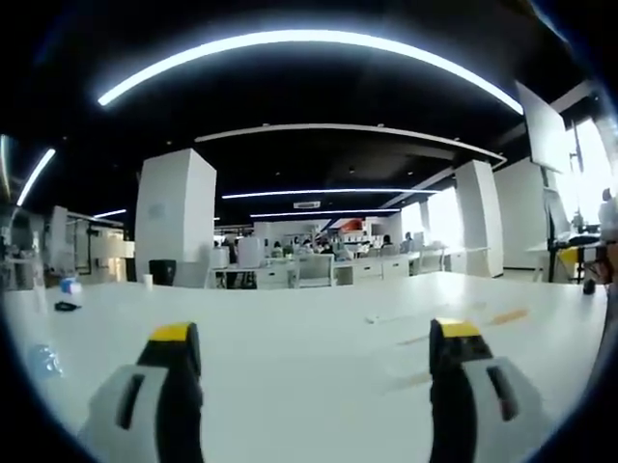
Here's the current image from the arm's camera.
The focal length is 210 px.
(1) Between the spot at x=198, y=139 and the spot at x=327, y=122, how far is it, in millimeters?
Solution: About 2121mm
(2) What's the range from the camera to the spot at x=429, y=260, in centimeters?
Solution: About 251.5cm
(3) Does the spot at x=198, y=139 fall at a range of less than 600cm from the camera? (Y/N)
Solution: Y
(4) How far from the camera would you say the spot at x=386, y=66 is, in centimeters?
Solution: About 165.7cm
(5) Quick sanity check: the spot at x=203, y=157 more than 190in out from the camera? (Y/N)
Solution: N
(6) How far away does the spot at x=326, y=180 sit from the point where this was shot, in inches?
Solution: About 201.1in
